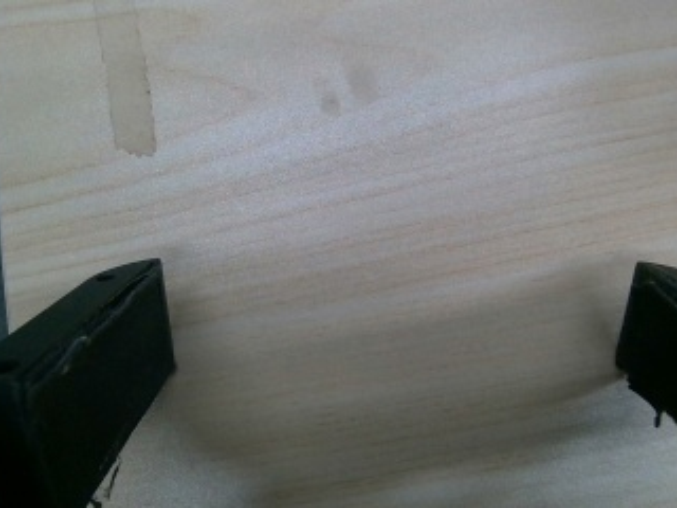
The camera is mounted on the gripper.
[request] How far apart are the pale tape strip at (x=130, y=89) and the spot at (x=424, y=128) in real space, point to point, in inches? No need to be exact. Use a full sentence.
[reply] The real-world distance between the pale tape strip at (x=130, y=89) and the spot at (x=424, y=128) is approximately 3 inches.
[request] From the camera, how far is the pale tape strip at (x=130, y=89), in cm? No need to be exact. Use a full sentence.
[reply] Seen from the camera, the pale tape strip at (x=130, y=89) lies at a depth of 11 centimeters.
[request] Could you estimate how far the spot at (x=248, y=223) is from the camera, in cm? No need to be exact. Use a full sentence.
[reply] In this image, the depth of the spot at (x=248, y=223) is roughly 10 centimeters.
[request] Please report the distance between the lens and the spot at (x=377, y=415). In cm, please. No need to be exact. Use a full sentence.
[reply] The estimated depth of the spot at (x=377, y=415) from the camera is 9 centimeters.
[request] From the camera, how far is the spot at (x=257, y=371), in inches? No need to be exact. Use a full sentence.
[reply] Looking through the camera, the spot at (x=257, y=371) is about 4 inches away.
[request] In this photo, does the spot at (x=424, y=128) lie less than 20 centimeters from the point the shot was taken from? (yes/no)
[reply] yes
